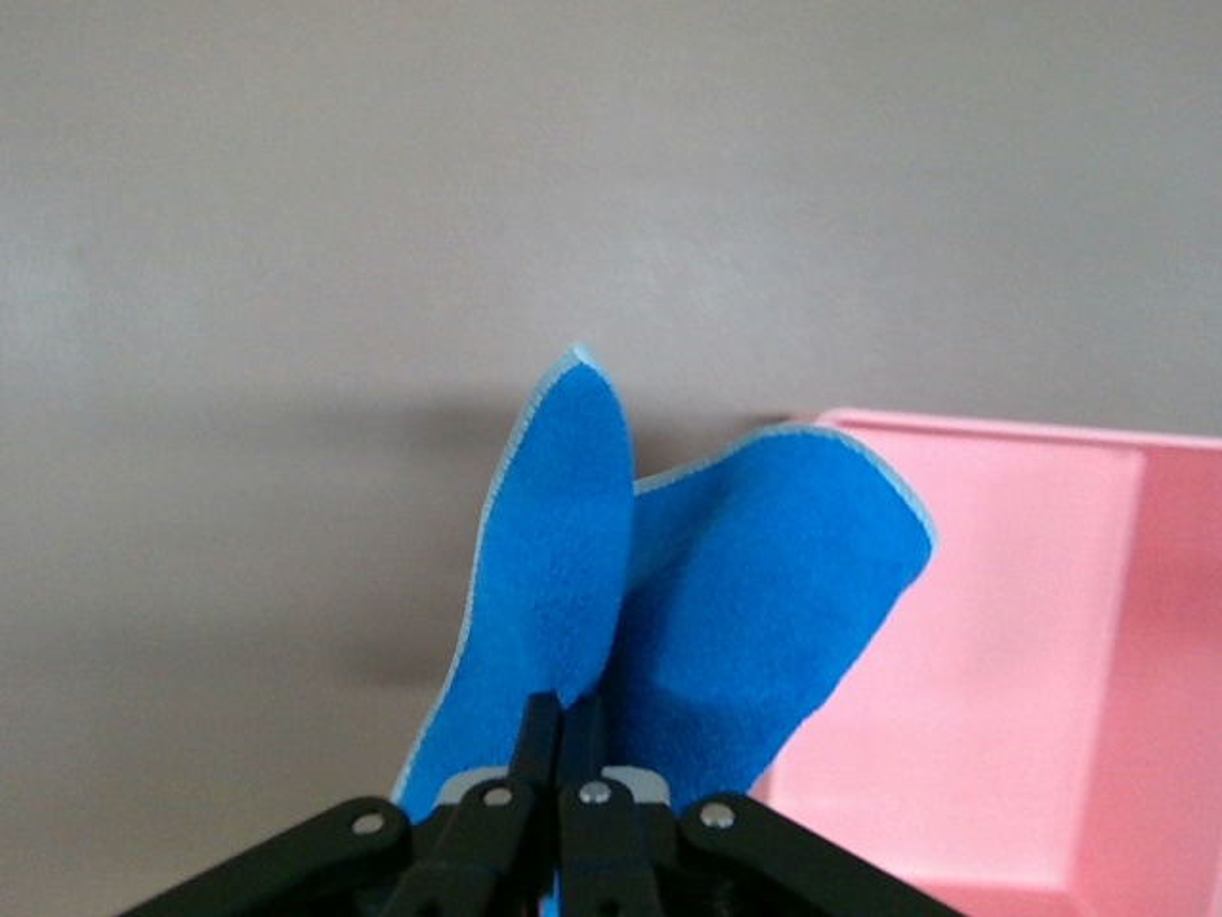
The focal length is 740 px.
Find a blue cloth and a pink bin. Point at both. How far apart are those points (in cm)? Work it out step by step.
Blue cloth: pixel (711, 593), depth: about 17.1 cm
Pink bin: pixel (1016, 749), depth: about 46.9 cm
Gap in the image plane: about 28.1 cm
Depth gap = 46.9 - 17.1 = 29.8 cm
Straight-line distance = sqrt(gap in the image plane^2 + depth gap^2) = sqrt(28.1^2 + 29.8^2) = 41.0 cm
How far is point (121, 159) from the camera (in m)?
0.418
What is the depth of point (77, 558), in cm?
45.2
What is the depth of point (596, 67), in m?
0.413
